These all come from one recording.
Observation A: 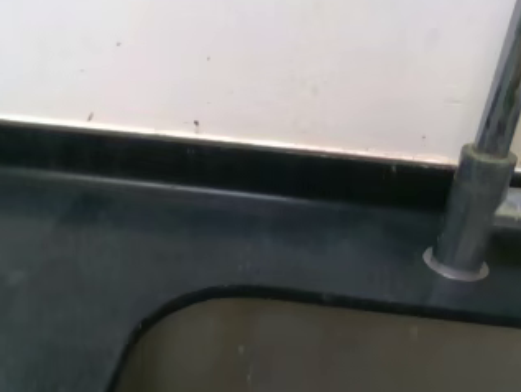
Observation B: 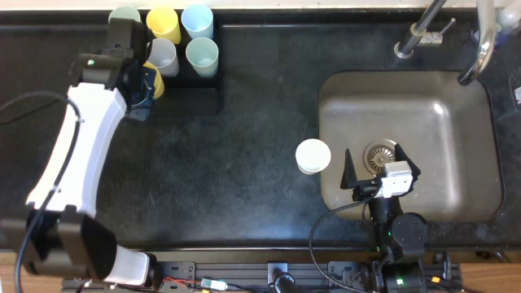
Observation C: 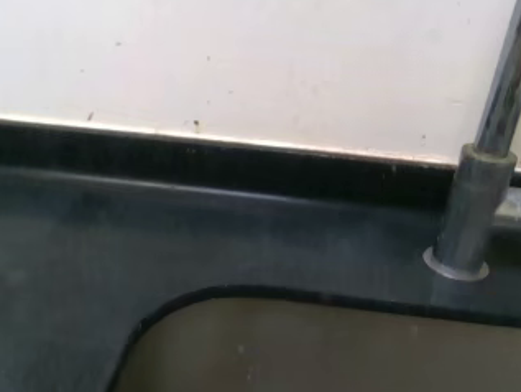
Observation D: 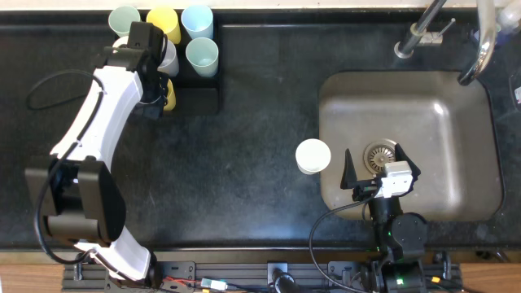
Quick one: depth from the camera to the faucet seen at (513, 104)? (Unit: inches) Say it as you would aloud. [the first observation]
fifteen inches
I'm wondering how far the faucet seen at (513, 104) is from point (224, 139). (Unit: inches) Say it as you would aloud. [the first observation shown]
ten inches
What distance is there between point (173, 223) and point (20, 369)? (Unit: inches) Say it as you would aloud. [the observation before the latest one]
seven inches
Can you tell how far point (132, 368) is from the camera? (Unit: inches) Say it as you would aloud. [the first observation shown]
thirteen inches
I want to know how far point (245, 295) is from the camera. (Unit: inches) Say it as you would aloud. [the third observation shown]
fifteen inches
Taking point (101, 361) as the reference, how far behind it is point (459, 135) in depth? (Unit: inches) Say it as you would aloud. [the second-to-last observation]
eight inches
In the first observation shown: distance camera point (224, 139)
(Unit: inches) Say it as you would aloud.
twenty inches
